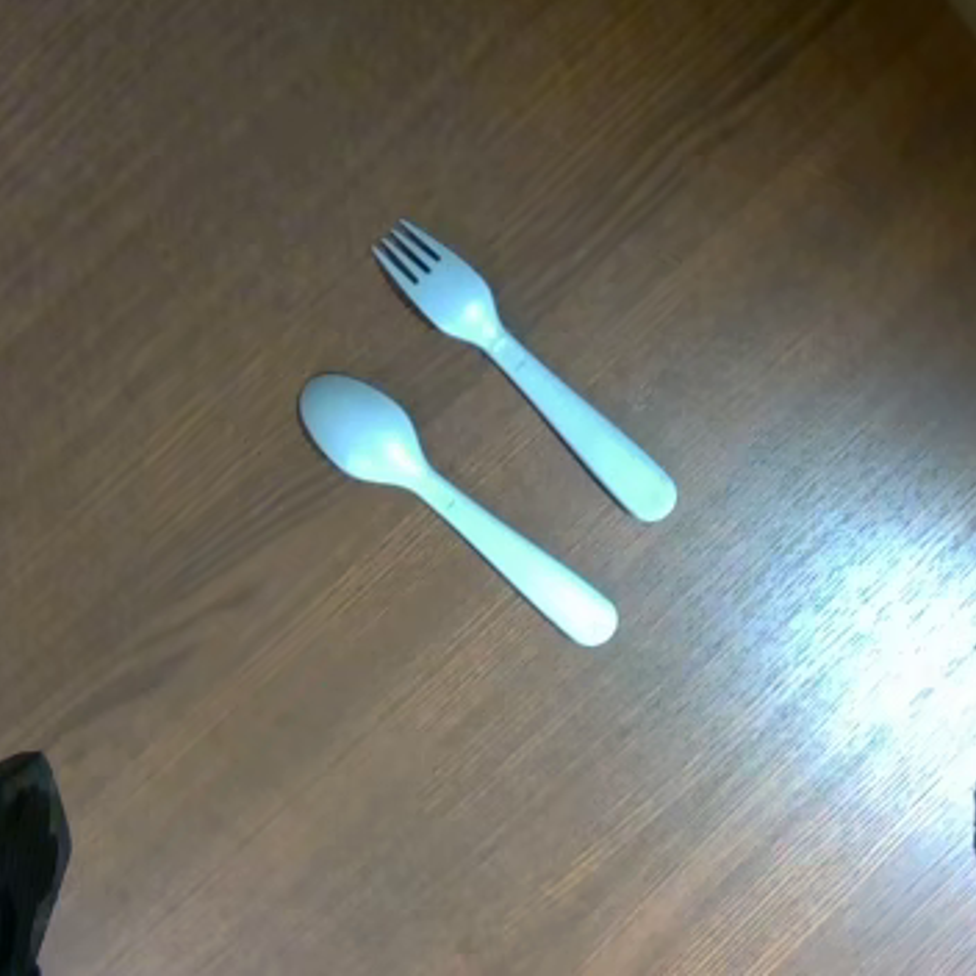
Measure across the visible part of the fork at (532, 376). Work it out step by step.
True size ≈ 15.8 cm
Endpoints: (390, 234), (666, 511)
Size in the image = √((666 - 390)² + (511 - 234)²) = 391 px
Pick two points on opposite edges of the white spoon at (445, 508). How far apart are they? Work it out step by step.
True size ≈ 15.7 cm
Endpoints: (312, 384), (592, 645)
Size in the image = √((592 - 312)² + (645 - 384)²) = 383 px
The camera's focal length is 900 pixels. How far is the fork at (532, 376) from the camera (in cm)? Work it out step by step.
Distance = focal length × true size / size in the image = 900 × 15.8 / 391 = 36.4 cm
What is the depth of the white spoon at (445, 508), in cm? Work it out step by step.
Distance = focal length × true size / size in the image = 900 × 15.7 / 383 = 36.9 cm
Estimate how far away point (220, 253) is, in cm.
34.9
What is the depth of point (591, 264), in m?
0.366
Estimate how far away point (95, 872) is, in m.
0.367
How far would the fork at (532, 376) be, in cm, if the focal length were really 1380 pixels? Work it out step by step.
Distance = focal length × true size / size in the image = 1380 × 15.8 / 391 = 55.8 cm
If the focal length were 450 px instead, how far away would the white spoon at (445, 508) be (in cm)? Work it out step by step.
Distance = focal length × true size / size in the image = 450 × 15.7 / 383 = 18.4 cm
